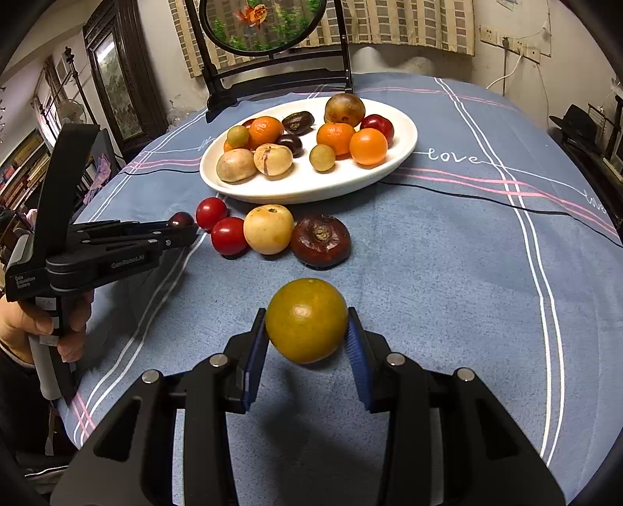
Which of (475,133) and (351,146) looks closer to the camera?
(351,146)

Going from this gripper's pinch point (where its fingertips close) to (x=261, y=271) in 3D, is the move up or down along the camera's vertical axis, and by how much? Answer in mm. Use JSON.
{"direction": "up", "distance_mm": 23}

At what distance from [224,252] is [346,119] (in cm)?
18.6

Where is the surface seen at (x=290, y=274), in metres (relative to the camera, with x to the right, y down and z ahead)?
(-0.013, 0.014, 0.170)

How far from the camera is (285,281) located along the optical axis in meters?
0.167

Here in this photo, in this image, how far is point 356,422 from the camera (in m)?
0.101

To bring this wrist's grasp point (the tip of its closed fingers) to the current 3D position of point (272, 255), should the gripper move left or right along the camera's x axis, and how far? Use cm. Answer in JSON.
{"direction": "left", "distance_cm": 2.9}

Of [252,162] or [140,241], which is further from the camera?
[252,162]

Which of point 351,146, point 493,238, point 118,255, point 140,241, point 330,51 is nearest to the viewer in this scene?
point 118,255

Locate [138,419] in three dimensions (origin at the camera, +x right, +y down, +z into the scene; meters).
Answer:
(-0.049, 0.047, 0.043)

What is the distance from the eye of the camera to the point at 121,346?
5.88 inches

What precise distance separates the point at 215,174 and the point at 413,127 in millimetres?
228

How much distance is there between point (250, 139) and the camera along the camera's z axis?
0.801ft

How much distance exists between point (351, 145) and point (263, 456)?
0.257 m

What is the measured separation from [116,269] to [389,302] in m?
0.172

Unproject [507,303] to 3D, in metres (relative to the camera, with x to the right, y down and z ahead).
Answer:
(0.137, 0.034, 0.120)

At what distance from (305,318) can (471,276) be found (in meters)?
0.123

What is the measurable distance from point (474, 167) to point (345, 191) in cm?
15.9

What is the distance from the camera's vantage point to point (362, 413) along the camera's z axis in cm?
10.4

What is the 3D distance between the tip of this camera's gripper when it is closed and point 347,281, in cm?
4.2

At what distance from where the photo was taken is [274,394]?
0.386 feet

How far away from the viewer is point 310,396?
4.50 inches

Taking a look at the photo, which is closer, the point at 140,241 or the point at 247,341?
the point at 247,341

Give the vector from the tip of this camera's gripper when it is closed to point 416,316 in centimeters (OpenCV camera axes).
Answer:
(6.5, 0.1, 0.3)

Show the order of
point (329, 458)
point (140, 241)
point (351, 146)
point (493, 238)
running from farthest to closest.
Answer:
point (351, 146) → point (493, 238) → point (140, 241) → point (329, 458)

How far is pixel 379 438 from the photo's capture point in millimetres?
93

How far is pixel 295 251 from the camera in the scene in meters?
0.165
